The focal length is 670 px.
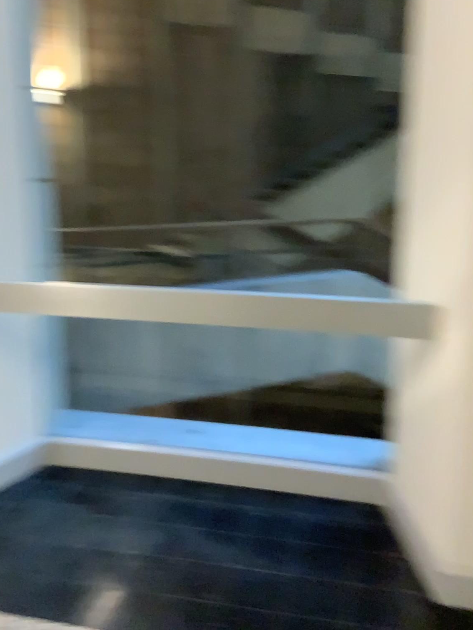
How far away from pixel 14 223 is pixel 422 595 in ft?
7.28

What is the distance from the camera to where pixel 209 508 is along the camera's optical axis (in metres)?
2.79

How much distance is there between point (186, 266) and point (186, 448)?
2027 millimetres

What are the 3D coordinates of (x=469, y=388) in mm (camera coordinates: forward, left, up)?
(2112, -727, -230)

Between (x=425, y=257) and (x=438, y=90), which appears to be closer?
(x=438, y=90)

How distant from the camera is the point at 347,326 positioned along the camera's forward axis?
2332mm

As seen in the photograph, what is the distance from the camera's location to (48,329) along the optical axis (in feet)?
11.4

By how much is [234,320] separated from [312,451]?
2.92 ft

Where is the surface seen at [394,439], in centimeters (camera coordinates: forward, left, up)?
(302, -70, -55)

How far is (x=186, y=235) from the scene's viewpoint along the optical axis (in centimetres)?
471

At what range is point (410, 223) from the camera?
242 centimetres

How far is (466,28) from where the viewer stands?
1887 millimetres

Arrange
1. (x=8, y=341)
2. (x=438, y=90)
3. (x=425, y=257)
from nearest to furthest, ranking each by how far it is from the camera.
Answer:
(x=438, y=90) → (x=425, y=257) → (x=8, y=341)

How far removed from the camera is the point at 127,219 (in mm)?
4549

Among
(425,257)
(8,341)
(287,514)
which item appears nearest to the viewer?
(425,257)

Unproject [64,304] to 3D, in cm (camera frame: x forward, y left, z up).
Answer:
(252, 65, 4)

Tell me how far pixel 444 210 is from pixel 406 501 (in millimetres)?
1060

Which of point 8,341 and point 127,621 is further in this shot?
point 8,341

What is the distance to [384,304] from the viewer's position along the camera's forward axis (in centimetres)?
231

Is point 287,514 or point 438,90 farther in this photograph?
point 287,514

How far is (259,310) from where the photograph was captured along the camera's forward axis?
2364mm

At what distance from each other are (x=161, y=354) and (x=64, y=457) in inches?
65.7

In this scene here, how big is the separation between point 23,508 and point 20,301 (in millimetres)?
871
